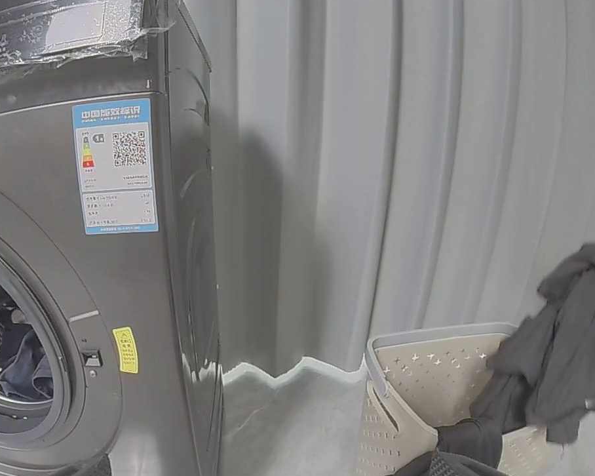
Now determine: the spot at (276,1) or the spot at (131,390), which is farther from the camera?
The spot at (276,1).
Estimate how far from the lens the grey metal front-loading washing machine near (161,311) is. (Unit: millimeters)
293 mm.
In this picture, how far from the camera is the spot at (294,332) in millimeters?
973 mm.
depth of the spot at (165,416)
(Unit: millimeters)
325 mm.
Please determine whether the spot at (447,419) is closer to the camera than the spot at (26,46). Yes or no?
No.
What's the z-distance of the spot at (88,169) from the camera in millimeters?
250 mm.
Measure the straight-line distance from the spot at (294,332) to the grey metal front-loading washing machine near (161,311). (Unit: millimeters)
722 mm.
